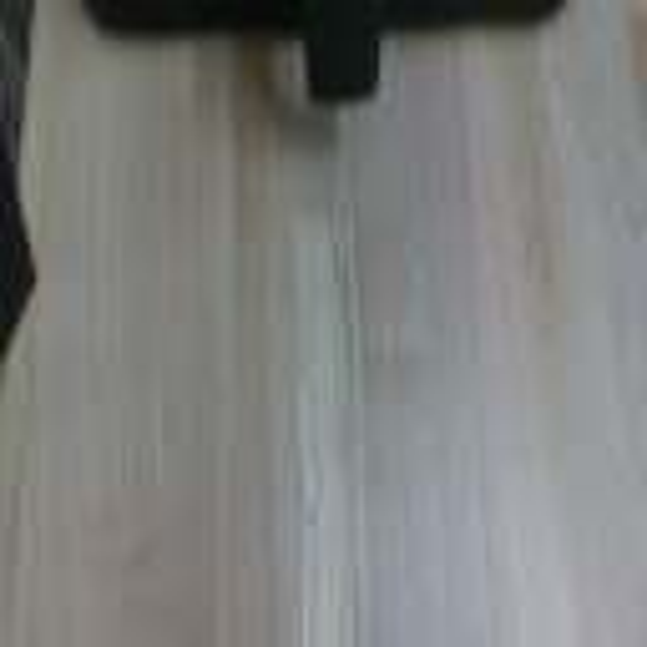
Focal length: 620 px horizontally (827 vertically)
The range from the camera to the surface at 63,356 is 12 inches.
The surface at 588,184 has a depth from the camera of 13 inches.
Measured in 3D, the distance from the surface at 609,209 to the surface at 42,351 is 12 inches.
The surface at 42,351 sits 12 inches from the camera.
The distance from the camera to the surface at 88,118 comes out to 14 inches.
